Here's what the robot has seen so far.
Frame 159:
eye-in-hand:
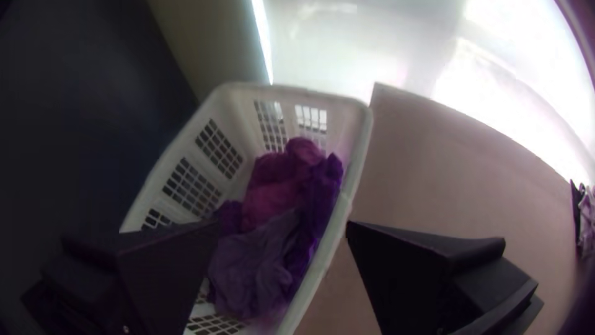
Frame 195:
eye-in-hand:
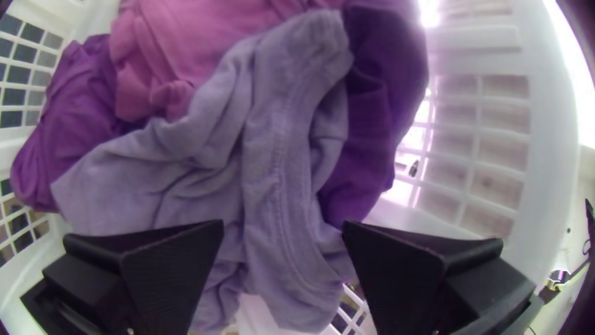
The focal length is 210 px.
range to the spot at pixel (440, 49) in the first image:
377 mm
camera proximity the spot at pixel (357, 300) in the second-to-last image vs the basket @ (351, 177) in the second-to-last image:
the spot at pixel (357, 300) in the second-to-last image
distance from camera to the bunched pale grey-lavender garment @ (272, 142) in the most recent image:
80 mm
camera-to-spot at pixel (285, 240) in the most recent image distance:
85 mm
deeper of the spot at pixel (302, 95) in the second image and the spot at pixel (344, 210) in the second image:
the spot at pixel (344, 210) in the second image
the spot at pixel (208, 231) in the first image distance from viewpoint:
91 mm
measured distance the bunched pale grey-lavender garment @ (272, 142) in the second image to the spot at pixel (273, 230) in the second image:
35 mm
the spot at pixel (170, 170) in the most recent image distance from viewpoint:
82 mm
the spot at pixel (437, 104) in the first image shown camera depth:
397 mm
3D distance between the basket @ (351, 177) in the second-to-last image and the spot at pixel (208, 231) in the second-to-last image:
279 mm
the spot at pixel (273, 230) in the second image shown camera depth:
84 mm
